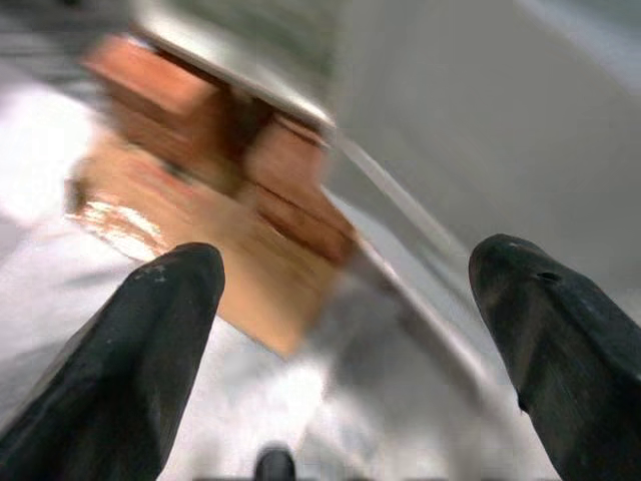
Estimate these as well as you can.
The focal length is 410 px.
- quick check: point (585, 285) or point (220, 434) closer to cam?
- Point (585, 285)
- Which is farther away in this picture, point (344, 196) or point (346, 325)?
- Point (346, 325)
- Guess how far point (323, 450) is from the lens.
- 67.6 cm
